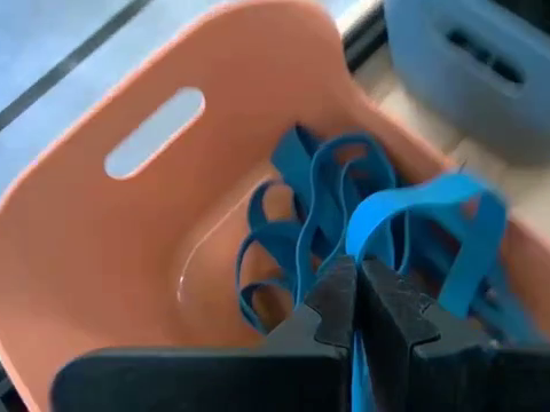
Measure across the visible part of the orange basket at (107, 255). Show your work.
True span ≈ 19.1 cm
Opposite edges: (7, 370), (349, 75)
Span in the image = √((349 - 7)² + (370 - 75)²) = 452 px
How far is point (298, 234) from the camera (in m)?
0.222
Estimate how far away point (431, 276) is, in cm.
19.5
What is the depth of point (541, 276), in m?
0.173
